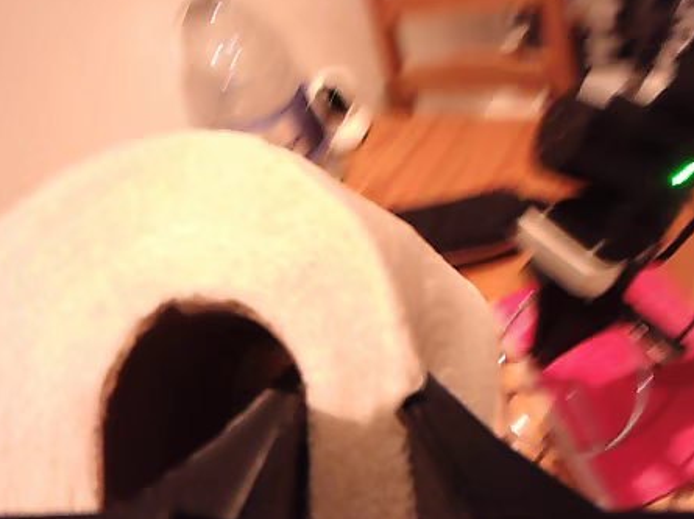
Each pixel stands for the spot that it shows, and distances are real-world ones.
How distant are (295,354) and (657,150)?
17.10 inches

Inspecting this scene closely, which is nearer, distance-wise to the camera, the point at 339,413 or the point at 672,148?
the point at 339,413

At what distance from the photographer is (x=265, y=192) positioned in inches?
4.41

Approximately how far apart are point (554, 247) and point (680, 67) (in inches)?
5.72

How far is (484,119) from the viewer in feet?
3.373

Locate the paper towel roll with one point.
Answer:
[209,309]

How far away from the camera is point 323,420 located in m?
0.109

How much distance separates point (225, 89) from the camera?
0.932 meters

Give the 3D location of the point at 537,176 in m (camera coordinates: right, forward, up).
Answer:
(0.241, 0.897, 0.105)

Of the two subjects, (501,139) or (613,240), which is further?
(501,139)

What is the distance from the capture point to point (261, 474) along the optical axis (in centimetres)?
9.1

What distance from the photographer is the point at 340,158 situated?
1077 mm

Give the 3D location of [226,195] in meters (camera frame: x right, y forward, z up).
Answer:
(-0.019, 0.112, 0.010)

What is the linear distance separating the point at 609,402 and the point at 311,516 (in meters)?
0.593

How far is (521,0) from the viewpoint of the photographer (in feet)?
3.295

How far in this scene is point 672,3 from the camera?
168.2 cm

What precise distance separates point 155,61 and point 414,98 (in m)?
0.462

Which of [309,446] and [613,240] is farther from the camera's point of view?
[613,240]
